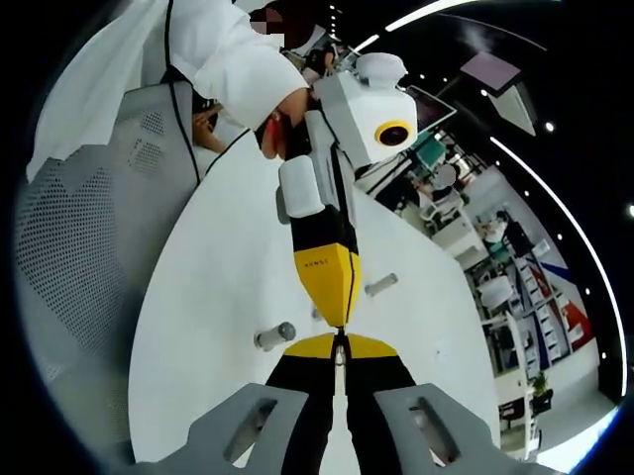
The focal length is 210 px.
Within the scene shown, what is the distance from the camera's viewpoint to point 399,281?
0.490m

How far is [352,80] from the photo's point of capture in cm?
11.6

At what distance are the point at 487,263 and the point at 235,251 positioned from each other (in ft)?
15.039

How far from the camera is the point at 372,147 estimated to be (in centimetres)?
14.9

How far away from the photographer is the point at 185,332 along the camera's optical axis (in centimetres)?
16.9

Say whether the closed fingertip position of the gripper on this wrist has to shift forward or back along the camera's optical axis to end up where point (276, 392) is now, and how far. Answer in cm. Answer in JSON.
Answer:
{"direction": "back", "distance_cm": 7.3}

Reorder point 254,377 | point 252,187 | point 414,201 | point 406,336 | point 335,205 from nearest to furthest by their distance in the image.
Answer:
point 335,205 < point 254,377 < point 252,187 < point 406,336 < point 414,201

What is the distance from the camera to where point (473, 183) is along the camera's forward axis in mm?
4723

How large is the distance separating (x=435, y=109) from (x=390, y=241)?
502 mm

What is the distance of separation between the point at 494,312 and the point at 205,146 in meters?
5.170

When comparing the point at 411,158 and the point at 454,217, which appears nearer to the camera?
the point at 411,158

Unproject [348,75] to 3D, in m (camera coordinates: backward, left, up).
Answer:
(-0.119, -0.014, 0.123)

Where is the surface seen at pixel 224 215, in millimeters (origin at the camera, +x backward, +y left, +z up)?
(-286, 158, 41)

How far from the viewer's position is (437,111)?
54.8 cm

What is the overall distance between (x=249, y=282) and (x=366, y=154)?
0.206 m

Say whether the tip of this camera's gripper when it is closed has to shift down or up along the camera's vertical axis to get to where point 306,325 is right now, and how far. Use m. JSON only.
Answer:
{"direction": "down", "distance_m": 0.053}

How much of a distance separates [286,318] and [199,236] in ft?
0.528

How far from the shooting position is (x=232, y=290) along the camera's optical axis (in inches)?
9.23

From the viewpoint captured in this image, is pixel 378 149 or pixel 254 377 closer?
pixel 378 149

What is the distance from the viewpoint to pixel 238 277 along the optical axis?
25.0 centimetres

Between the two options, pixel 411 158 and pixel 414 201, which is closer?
pixel 411 158

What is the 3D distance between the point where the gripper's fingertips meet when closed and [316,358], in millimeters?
44

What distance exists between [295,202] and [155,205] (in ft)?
0.742

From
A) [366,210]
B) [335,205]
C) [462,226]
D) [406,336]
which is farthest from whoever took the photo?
[462,226]

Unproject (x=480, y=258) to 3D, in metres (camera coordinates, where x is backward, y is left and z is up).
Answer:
(-3.196, -2.831, -0.311)

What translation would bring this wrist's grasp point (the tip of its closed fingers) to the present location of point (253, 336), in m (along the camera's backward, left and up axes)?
(-0.092, 0.094, -0.050)

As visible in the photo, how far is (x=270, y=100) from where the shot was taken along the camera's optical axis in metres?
0.136
